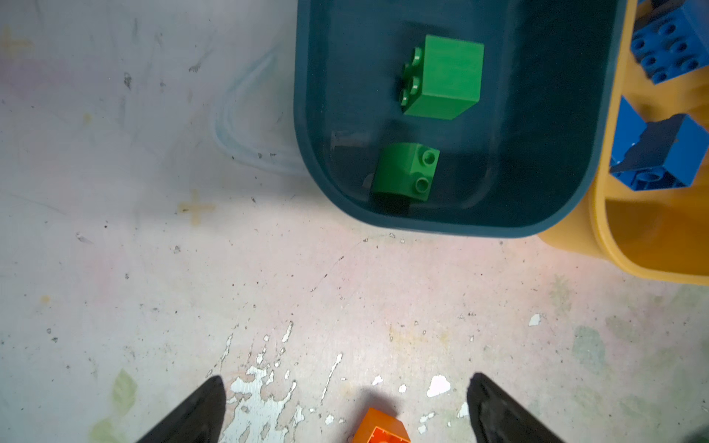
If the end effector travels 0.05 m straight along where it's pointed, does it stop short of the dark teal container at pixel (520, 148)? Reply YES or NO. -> YES.
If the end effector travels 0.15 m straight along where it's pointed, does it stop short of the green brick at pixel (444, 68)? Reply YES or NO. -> NO.
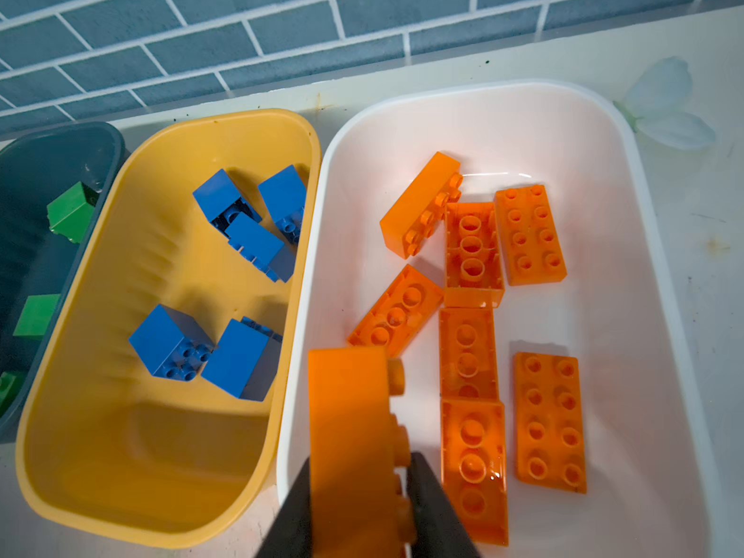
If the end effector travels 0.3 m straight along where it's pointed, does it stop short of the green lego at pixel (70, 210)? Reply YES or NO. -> NO.
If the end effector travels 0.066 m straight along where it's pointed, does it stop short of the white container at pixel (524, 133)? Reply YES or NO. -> YES.
